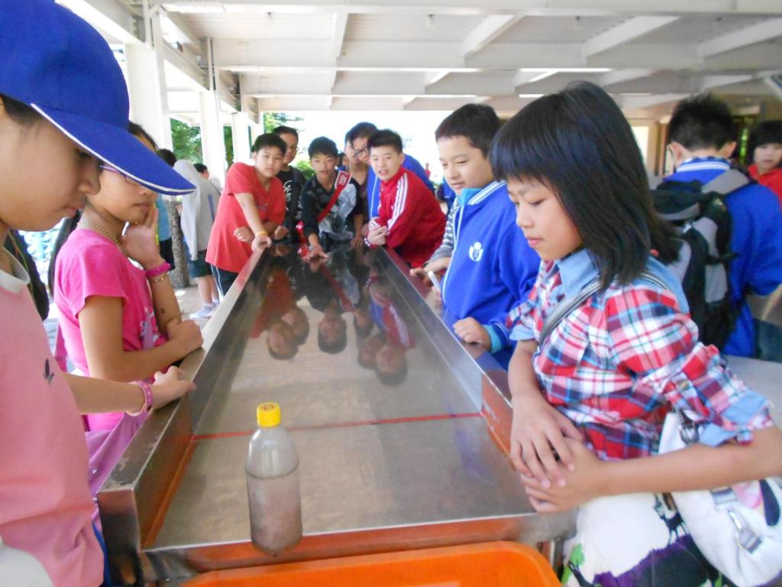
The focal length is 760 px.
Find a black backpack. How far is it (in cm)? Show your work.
Pixel: (703, 249)
Endpoints: (695, 182), (718, 348)
Span in pixels = sqrt((718 - 695)^2 + (348 - 182)^2) = 168 px
True span ≈ 45.8 cm
Depth = focal length * true span / span in pixels = 760 * 45.8 / 168 = 207.2 cm
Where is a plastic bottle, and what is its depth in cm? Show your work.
Pixel: (273, 484)
Endpoints: (269, 402), (276, 552)
Span in pixels = sqrt((276 - 269)^2 + (552 - 402)^2) = 150 px
True span ≈ 21.3 cm
Depth = focal length * true span / span in pixels = 760 * 21.3 / 150 = 107.9 cm
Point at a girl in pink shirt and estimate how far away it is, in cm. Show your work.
Pixel: (119, 290)
Endpoints: (121, 417), (130, 126)
Span in pixels = sqrt((130 - 121)^2 + (417 - 126)^2) = 291 px
True span ≈ 58.2 cm
Depth = focal length * true span / span in pixels = 760 * 58.2 / 291 = 152.0 cm
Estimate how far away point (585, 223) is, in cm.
116.0
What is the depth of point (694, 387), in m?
1.045
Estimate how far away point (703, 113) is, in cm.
221.9
